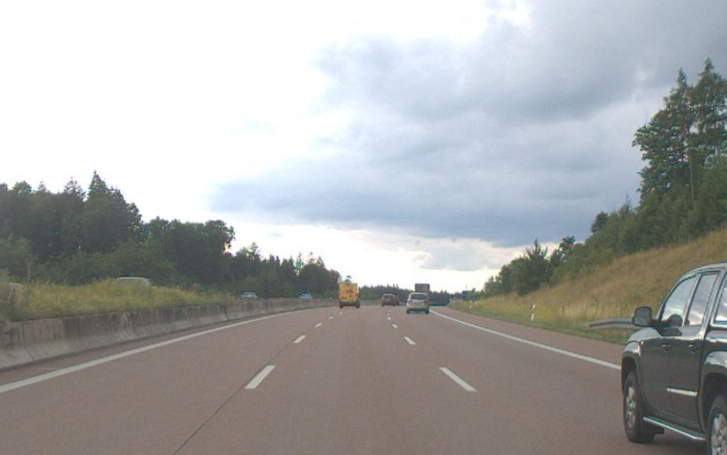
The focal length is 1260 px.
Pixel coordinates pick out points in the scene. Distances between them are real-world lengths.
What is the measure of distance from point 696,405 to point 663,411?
95 cm

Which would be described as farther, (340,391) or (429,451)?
(340,391)

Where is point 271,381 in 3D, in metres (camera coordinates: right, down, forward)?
(-1.53, 2.45, 21.00)

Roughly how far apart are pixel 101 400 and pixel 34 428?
3580 millimetres

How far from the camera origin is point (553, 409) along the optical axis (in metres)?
16.8

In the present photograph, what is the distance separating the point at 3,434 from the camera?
12977mm

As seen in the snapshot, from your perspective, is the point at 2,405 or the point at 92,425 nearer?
the point at 92,425

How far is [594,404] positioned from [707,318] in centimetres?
647

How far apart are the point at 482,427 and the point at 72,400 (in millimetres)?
6052

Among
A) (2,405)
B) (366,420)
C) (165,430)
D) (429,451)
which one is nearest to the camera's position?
(429,451)

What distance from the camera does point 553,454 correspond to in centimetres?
1201

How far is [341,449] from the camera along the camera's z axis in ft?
40.1

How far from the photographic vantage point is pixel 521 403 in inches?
690

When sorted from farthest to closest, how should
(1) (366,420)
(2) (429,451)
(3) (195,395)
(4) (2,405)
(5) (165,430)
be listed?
(3) (195,395) → (4) (2,405) → (1) (366,420) → (5) (165,430) → (2) (429,451)

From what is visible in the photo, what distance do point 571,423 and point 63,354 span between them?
15258 mm

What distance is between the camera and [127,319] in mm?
36004

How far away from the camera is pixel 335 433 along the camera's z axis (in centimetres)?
1354

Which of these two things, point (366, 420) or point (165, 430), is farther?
point (366, 420)

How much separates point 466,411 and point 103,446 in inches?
219

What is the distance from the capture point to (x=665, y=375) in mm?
12383

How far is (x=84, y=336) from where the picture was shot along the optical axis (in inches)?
1197

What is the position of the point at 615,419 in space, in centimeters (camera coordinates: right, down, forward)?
(308, 223, 1539)

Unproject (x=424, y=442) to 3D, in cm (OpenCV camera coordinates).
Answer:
(61, 208, 1277)
